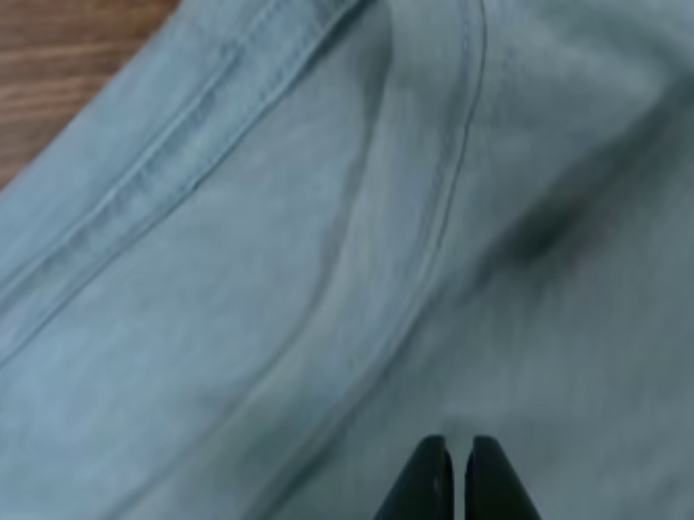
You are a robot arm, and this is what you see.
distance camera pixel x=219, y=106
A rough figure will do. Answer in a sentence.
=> Pixel x=219, y=106 sits about 11 centimetres away.
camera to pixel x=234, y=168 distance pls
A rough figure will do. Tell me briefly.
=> Estimated at 12 centimetres.
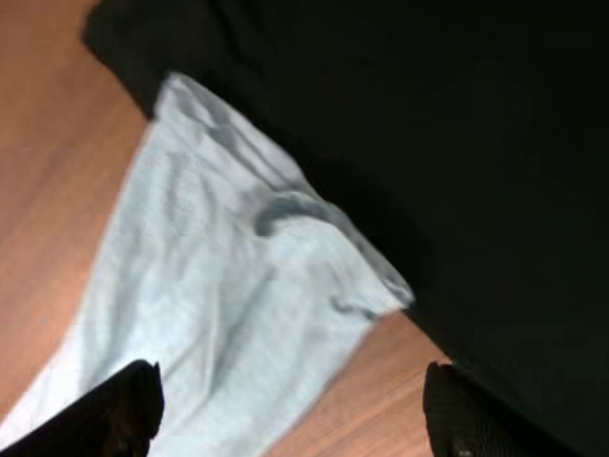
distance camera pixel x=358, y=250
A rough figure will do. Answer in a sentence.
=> Pixel x=358, y=250 sits about 24 centimetres away.
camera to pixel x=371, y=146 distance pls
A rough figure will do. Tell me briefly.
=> Estimated at 25 centimetres.
